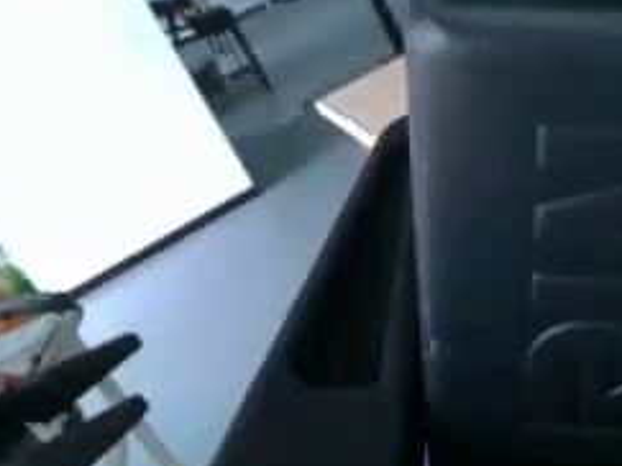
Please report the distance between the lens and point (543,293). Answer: 6.8 cm
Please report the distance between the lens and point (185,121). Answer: 376.4 cm
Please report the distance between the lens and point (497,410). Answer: 7.7 cm
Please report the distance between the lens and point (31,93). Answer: 360.9 cm
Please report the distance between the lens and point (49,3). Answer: 352.6 cm
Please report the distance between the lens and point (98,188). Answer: 376.8 cm
